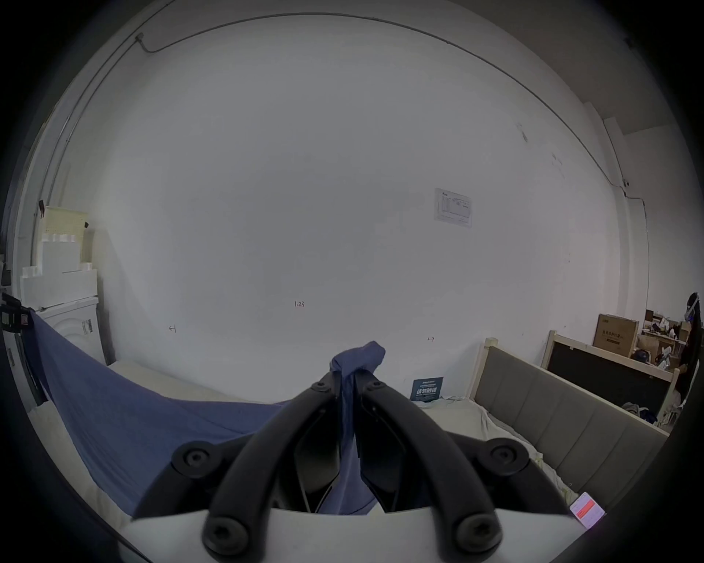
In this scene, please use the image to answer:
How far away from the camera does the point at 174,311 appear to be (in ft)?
2.419

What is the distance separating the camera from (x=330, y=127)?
78.1cm

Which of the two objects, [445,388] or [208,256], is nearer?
[208,256]

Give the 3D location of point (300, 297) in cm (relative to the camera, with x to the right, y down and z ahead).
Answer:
(-21.0, 6.2, 82.0)

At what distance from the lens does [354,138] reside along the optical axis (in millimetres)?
803

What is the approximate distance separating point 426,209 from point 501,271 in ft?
1.844

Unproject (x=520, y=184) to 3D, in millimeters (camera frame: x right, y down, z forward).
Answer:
(1088, -627, 960)

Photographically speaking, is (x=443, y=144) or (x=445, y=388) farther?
(x=445, y=388)

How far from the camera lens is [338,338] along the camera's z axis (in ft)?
2.808

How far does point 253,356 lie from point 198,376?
0.346m

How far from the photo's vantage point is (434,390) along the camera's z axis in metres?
0.947

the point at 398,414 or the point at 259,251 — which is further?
the point at 259,251

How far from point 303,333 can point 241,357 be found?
308 millimetres

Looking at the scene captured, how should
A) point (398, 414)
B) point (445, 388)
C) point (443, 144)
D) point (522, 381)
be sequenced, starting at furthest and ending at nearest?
point (445, 388)
point (443, 144)
point (522, 381)
point (398, 414)

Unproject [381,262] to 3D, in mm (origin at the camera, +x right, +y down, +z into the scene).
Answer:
(122, -80, 861)

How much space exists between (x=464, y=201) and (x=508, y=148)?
66.6 cm

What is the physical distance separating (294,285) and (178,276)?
56.3cm

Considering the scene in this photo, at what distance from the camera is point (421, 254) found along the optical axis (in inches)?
34.82

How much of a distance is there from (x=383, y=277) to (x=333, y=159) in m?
0.556

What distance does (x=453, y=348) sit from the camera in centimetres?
94.4

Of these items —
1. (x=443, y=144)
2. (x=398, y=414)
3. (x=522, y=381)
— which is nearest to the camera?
(x=398, y=414)

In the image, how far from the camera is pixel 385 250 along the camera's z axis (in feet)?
2.820

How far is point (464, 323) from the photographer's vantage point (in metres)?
0.943
